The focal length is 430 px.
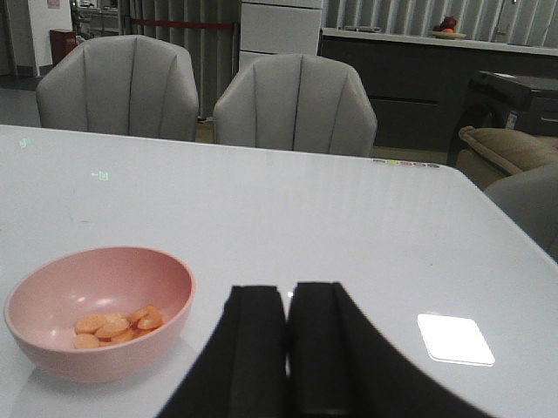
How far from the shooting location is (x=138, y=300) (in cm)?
39.2

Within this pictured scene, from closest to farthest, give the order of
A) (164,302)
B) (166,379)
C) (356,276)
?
(166,379) → (164,302) → (356,276)

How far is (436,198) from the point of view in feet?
2.37

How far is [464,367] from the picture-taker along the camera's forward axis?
370 mm

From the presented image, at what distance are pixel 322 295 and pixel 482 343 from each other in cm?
35.7

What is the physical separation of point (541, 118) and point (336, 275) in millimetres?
1389

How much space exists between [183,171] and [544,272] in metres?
0.56

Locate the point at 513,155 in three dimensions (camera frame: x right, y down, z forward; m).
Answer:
(0.710, -0.131, 1.293)

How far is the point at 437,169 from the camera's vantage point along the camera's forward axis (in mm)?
863

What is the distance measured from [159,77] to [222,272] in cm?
96.4

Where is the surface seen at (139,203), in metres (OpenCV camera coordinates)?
(-0.197, 0.006, 0.619)

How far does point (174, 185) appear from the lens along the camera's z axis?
0.69m

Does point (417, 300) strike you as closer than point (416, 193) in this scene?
Yes

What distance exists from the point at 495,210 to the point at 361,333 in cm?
68.9

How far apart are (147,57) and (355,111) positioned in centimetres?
63.8

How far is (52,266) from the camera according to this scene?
0.36 metres

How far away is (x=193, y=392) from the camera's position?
2.92 inches

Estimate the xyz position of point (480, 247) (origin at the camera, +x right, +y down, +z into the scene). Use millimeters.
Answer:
(272, 65, 574)

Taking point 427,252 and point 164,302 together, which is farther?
point 427,252

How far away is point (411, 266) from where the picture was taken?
516 millimetres

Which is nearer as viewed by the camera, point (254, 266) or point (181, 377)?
point (181, 377)

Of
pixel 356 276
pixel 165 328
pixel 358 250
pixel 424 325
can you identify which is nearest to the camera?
pixel 165 328

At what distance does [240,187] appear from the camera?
2.306 ft
